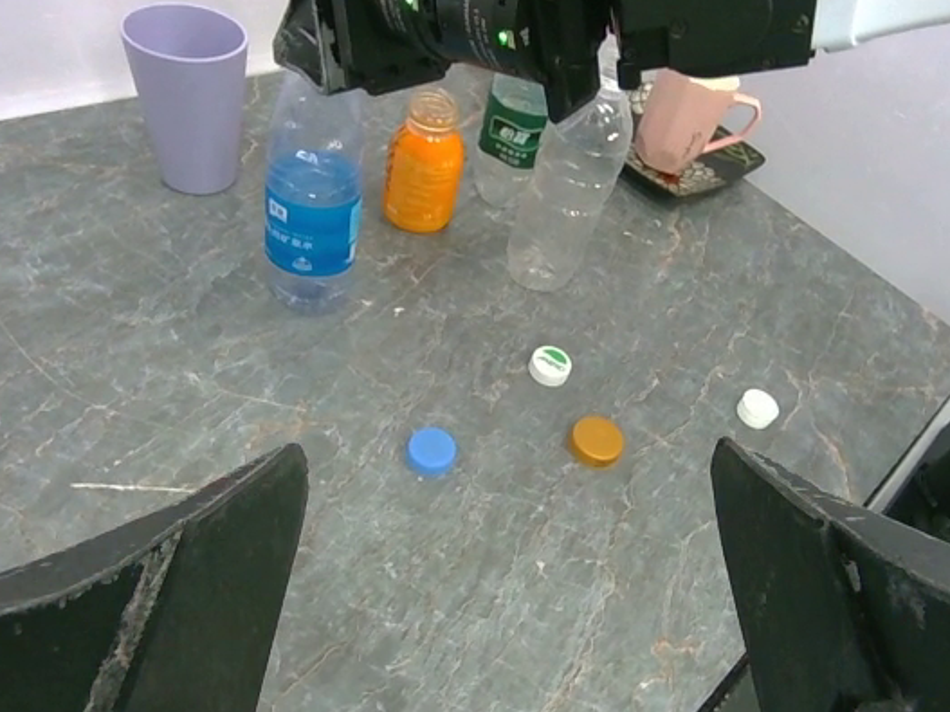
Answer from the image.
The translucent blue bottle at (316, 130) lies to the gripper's left.
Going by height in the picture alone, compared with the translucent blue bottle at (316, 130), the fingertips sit lower.
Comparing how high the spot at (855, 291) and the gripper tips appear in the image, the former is higher.
